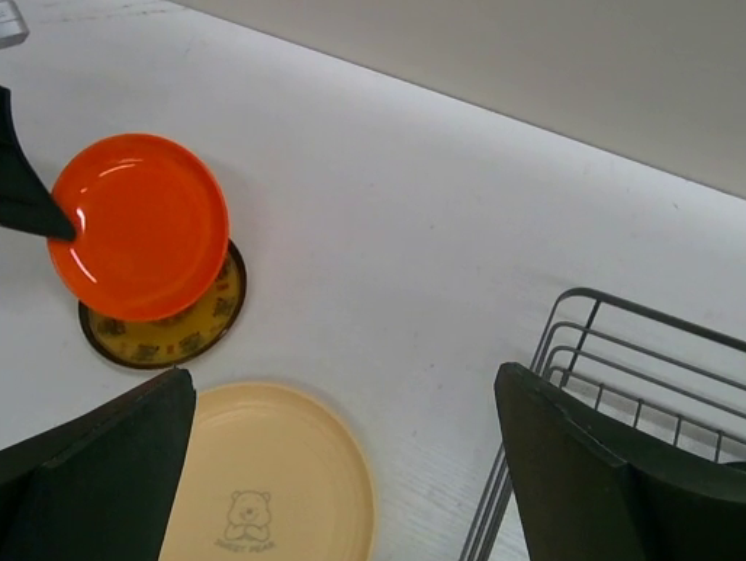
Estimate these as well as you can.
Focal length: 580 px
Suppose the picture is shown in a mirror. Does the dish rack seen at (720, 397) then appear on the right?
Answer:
No
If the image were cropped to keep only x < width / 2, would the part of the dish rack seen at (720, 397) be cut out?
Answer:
Yes
